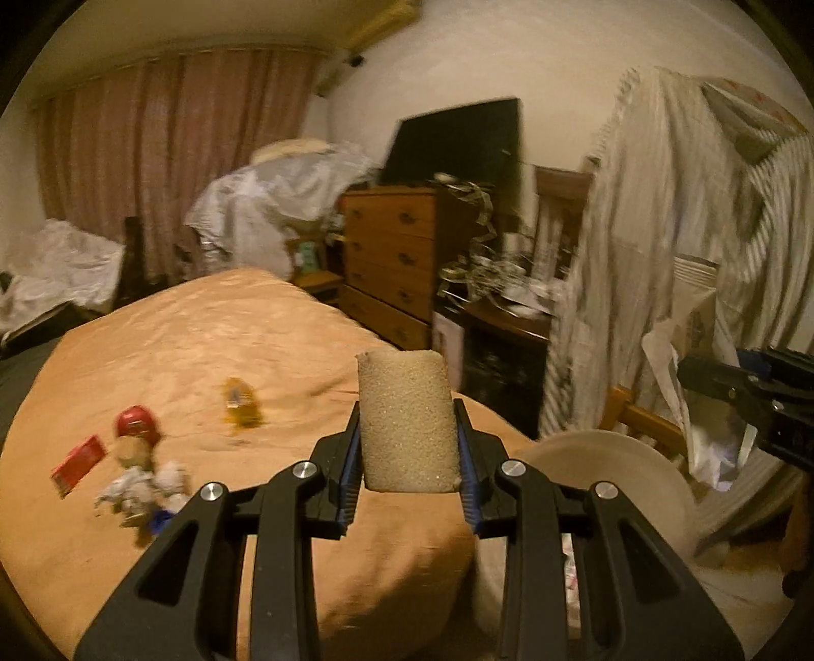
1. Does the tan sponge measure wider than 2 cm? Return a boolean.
true
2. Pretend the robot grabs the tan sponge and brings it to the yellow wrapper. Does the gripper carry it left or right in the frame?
left
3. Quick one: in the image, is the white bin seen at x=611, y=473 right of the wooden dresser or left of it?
right
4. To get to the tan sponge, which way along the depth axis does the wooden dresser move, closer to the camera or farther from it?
closer
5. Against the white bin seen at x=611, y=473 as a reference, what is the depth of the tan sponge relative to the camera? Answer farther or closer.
closer
